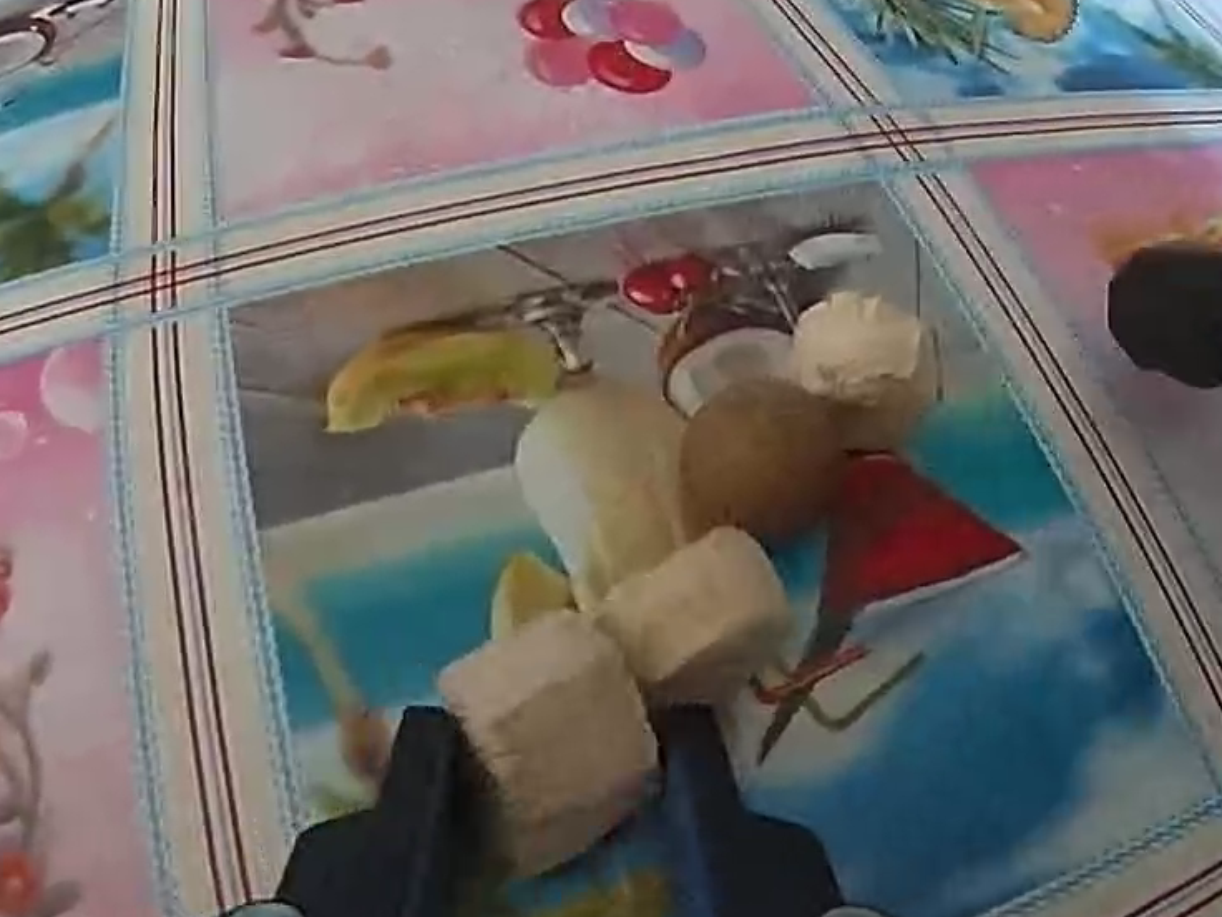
[request] If the small brown round fruit at [759, 451] were pulled directly toward the beige cut chunk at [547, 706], would it move to the left or right in the image?
[A] right [B] left
[reply] B
[request] In standard image pixel coordinates, would the check x(the small brown round fruit at [759, 451]) < x(the beige cut chunk) pass?
[A] no [B] yes
[reply] A
[request] Reading the image line by line, starting at the top like a page of text, which of the beige cut chunk or the small brown round fruit at [759, 451] comes later?
[A] the beige cut chunk [B] the small brown round fruit
[reply] A
